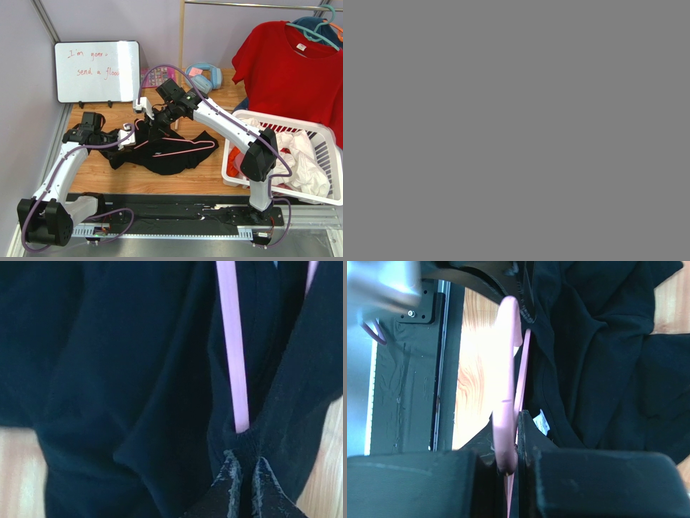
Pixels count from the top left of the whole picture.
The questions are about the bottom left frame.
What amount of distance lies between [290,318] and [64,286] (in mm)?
142

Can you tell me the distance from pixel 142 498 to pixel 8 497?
11.7 cm

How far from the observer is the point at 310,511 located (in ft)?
0.85

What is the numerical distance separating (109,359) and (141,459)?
50mm

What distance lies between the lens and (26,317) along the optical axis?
265mm

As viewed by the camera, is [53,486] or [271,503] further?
[53,486]

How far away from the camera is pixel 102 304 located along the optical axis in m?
0.23

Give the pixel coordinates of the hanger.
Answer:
(226, 283)

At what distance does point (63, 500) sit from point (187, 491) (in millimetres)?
87

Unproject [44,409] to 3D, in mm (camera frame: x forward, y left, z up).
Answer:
(256, 66, -11)

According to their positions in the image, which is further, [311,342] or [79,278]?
[79,278]

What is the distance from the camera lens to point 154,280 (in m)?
0.23

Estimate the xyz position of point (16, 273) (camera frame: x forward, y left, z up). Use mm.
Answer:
(294, 90, 68)

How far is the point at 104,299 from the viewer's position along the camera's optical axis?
0.23 meters

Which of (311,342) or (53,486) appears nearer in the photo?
(311,342)

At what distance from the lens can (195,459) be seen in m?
0.22

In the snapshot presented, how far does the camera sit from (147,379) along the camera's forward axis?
8.61 inches

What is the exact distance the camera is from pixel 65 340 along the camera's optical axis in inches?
10.12
